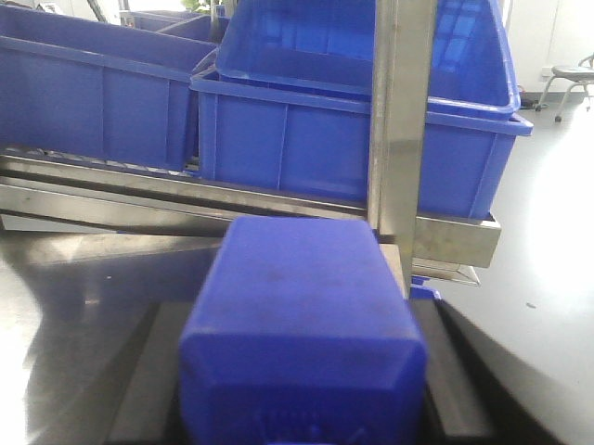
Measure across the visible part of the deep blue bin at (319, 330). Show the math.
Real span ~ 3.9 cm
Endpoints: (184, 330), (419, 330)
Apparent span = 419 - 184 = 235 px
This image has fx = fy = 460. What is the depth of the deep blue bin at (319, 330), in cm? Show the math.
Depth = focal length * real span / apparent span = 460 * 3.9 / 235 = 7.6 cm
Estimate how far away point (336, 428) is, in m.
0.07
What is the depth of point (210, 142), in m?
0.67
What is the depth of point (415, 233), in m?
0.66
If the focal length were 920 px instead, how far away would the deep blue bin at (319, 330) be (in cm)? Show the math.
Depth = focal length * real span / apparent span = 920 * 3.9 / 235 = 15.3 cm
